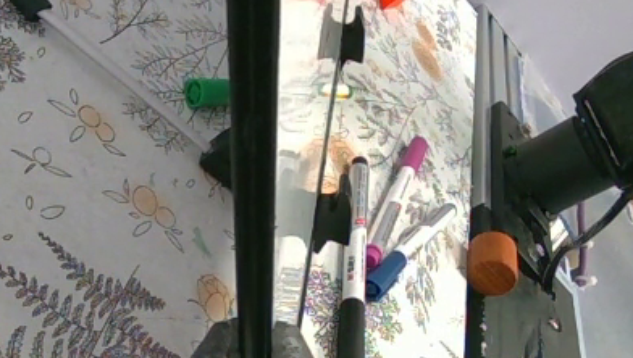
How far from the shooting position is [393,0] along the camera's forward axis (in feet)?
1.838

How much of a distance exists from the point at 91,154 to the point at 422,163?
0.251 m

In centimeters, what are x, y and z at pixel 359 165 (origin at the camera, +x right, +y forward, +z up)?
(2.2, 38.4, 0.7)

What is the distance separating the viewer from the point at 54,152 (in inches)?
9.04

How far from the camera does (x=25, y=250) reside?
0.659 ft

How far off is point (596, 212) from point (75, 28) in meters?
0.578

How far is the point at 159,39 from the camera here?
0.310 m

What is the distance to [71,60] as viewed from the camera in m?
0.259

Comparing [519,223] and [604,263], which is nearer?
[519,223]

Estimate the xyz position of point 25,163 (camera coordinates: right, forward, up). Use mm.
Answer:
(-94, 218, 5)

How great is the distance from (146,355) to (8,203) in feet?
0.209

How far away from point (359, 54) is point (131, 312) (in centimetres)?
25.1

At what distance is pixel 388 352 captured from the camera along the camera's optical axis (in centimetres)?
32.4

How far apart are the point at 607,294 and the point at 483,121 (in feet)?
0.669

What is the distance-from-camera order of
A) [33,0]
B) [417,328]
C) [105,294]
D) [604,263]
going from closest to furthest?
[105,294], [33,0], [417,328], [604,263]

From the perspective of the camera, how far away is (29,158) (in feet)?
0.722

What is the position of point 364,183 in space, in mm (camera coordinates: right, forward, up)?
(25, 375, -3)

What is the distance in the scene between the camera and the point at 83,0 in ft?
0.927

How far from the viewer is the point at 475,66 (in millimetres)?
681

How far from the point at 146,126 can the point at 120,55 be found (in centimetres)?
3.4

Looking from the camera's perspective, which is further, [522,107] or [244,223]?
[522,107]

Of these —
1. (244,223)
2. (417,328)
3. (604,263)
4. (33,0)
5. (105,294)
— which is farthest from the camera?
(604,263)

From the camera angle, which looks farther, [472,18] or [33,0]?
[472,18]
